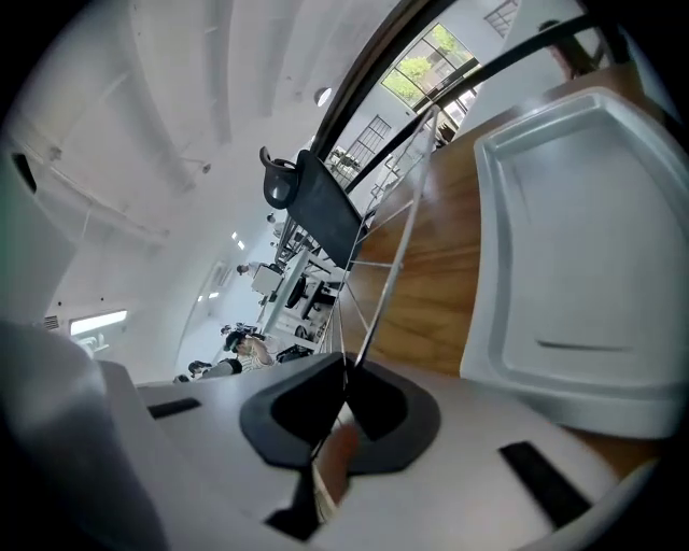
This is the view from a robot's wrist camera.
Relative to the camera, the surface at (x=466, y=253) sits at a depth of 14 centimetres.
Along the camera's viewing axis, the surface at (x=479, y=344) is 10 centimetres out.
Relative to the camera, the surface at (x=377, y=336) sits at a depth of 20 centimetres.
The surface at (x=272, y=287) has a depth from the camera of 152 centimetres.
Looking through the camera, the surface at (x=449, y=270) is about 15 centimetres away.
